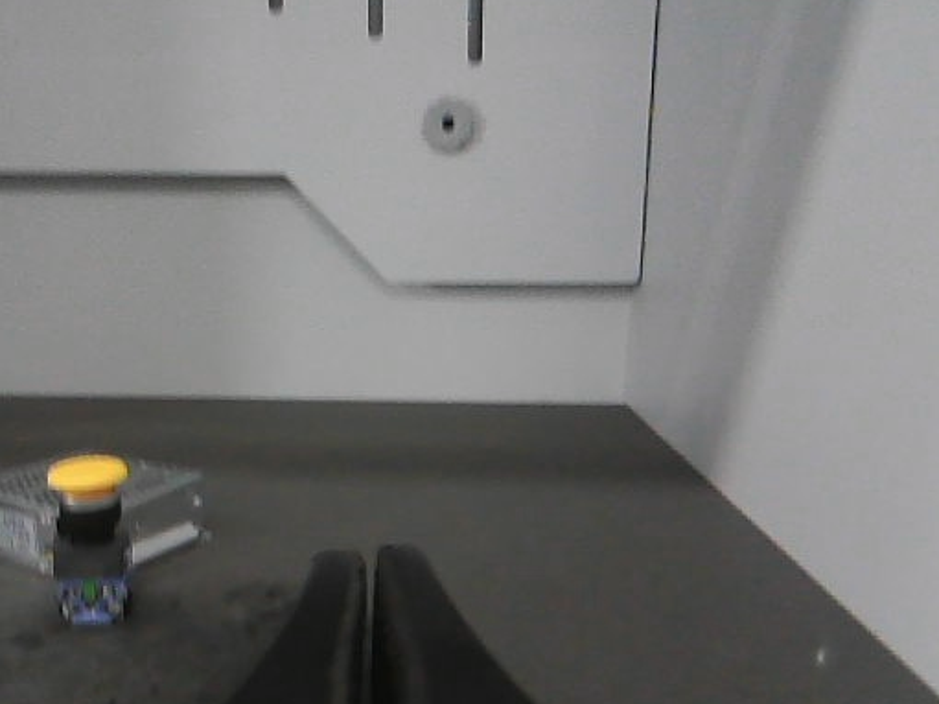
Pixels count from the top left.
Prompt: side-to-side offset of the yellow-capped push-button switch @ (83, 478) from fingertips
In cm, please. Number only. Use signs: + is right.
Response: -13.4

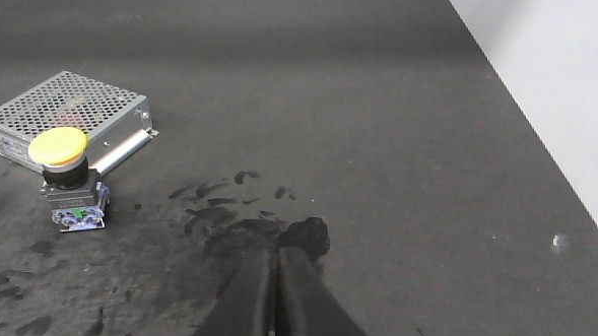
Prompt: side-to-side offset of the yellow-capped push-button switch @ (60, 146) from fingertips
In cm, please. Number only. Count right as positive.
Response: -14.1

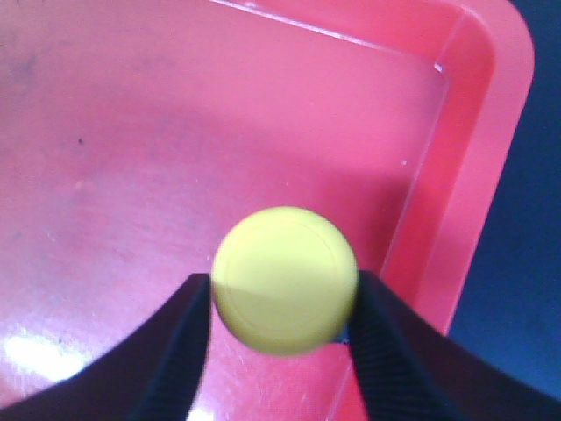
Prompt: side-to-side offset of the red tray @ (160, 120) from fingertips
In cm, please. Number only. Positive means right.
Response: -5.8

